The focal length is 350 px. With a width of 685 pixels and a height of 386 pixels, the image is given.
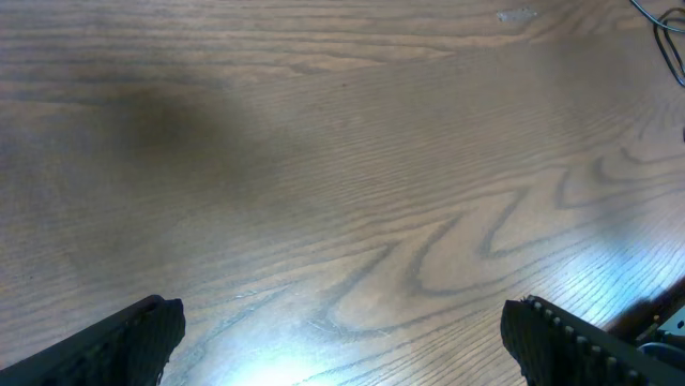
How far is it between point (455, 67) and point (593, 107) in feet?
0.80

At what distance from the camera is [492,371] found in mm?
341

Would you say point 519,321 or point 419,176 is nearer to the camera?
point 519,321

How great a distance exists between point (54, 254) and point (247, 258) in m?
0.13

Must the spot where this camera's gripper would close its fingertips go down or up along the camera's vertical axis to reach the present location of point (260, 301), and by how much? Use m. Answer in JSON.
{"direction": "down", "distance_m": 0.052}

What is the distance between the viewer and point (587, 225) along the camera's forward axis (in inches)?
17.22

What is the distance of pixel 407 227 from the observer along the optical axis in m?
0.34

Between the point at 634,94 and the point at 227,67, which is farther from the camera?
the point at 634,94

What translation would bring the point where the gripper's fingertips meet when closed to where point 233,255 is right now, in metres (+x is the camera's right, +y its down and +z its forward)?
(-0.088, 0.016, 0.182)

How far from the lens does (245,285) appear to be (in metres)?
0.28

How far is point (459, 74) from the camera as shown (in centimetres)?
41.4

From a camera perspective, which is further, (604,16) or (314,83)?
(604,16)

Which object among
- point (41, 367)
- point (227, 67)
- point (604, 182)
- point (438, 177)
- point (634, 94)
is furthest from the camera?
point (634, 94)

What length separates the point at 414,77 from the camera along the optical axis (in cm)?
38.7

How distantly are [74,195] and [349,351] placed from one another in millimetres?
242

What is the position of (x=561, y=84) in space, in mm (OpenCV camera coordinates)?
(302, -153, 482)

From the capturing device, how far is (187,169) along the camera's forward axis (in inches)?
10.96

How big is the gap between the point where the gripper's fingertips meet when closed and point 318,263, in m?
0.21

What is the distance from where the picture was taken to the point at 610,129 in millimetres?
502

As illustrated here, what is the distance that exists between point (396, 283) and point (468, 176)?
148mm

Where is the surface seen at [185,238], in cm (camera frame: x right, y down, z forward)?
(-12.3, 3.5, 26.7)

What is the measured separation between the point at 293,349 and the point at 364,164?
0.17 m

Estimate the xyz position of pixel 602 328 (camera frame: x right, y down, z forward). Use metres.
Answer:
(0.306, 0.161, 0.409)

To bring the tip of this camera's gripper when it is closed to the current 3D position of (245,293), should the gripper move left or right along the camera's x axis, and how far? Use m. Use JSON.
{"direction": "left", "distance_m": 0.078}

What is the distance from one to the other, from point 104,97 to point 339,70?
207mm

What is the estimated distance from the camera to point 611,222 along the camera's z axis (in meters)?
0.46

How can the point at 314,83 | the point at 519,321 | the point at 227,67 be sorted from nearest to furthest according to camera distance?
the point at 519,321 < the point at 227,67 < the point at 314,83
